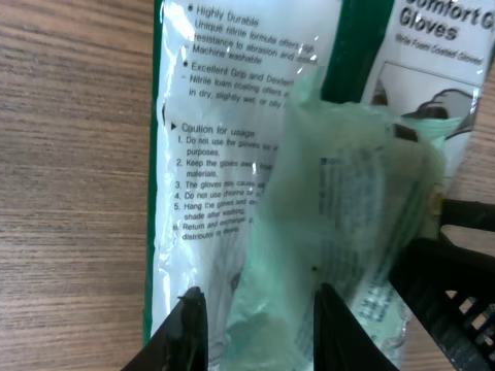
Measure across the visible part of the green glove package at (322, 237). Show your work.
Physical span ≈ 4.7 cm
Edges: (253, 218), (393, 258)
Apparent span = √((393 - 253)² + (258 - 218)²) = 146 px
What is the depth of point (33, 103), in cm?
10.1
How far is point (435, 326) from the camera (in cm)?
9.9
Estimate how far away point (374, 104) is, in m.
0.125
